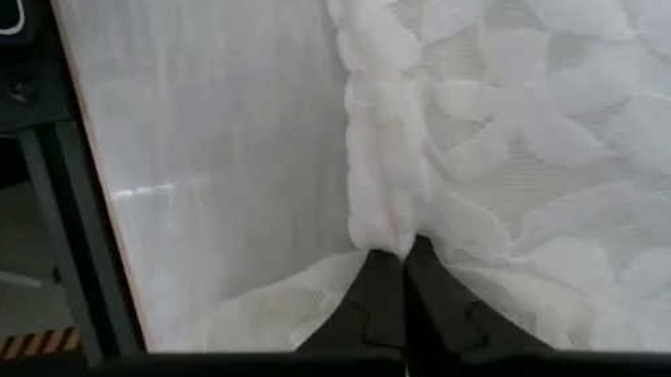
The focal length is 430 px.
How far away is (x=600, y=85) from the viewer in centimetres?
9.7

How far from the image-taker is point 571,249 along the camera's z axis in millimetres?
107

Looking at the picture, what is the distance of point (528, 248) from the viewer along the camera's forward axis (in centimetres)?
10.8

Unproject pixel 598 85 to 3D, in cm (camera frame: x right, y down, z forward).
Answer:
(6.2, -2.4, 9.7)

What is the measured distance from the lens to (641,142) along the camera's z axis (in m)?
0.097

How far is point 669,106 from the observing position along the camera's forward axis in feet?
0.316

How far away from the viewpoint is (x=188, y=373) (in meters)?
0.035

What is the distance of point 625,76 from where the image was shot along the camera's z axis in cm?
9.6

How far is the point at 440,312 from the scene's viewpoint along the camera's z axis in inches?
2.99

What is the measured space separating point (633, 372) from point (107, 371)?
44 mm

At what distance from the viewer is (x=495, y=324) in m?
0.064

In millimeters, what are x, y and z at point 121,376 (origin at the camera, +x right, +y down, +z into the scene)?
(-17, 15, 35)

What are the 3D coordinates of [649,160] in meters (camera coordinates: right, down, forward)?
(0.075, -0.007, 0.098)
